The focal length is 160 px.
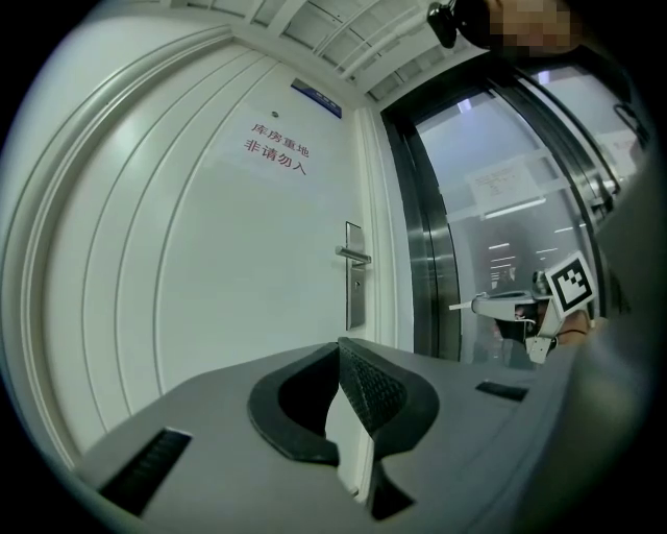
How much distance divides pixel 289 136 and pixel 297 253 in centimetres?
39.2

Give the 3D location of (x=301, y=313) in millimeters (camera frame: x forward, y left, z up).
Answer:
(353, 79, -113)

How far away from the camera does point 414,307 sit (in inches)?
26.12

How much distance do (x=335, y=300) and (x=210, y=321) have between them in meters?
0.296

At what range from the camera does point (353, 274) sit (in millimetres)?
472

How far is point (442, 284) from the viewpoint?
0.682 m

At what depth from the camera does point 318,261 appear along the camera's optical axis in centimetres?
40.9

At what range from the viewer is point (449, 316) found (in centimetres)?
62.7

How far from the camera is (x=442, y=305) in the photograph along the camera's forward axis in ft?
2.173

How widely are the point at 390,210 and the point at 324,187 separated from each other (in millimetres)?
291

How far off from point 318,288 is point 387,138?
3.830ft

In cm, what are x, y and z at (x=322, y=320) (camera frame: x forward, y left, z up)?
(38.5, 3.3, -14.1)

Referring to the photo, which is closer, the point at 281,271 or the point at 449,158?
the point at 281,271

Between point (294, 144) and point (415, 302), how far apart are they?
2.570 feet

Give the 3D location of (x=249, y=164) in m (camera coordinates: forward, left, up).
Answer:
(0.320, 0.212, 0.249)

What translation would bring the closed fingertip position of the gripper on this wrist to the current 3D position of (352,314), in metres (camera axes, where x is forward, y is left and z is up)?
(0.337, -0.042, -0.091)

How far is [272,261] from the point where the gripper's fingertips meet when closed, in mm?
272

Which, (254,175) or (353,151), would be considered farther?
(353,151)

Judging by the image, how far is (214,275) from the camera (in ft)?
0.820

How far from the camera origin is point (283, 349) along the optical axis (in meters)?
0.309

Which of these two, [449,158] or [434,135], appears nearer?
[449,158]

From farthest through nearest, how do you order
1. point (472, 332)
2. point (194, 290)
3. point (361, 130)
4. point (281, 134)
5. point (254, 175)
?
point (361, 130)
point (472, 332)
point (281, 134)
point (254, 175)
point (194, 290)

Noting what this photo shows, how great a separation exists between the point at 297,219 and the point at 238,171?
186 mm

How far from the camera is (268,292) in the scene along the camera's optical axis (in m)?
0.313

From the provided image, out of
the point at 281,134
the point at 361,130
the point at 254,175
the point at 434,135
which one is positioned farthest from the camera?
the point at 434,135

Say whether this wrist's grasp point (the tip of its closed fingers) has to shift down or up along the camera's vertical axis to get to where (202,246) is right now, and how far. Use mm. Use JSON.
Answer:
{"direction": "up", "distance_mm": 88}

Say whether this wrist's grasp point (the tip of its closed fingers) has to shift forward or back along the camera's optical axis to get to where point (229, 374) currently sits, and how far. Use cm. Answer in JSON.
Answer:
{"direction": "back", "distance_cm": 5.0}
